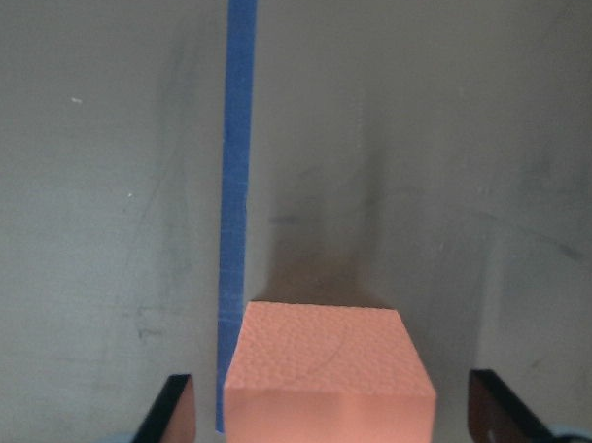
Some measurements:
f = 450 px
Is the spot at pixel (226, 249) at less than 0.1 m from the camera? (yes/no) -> no
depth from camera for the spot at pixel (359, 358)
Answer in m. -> 0.141 m
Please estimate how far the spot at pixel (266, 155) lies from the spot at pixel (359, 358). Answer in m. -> 0.080 m
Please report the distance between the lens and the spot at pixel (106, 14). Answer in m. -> 0.161 m
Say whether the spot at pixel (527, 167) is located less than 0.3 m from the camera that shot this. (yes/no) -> yes
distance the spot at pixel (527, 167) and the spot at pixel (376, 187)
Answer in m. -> 0.056 m
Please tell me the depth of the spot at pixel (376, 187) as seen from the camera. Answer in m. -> 0.171 m
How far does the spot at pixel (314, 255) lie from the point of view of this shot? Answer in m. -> 0.177 m
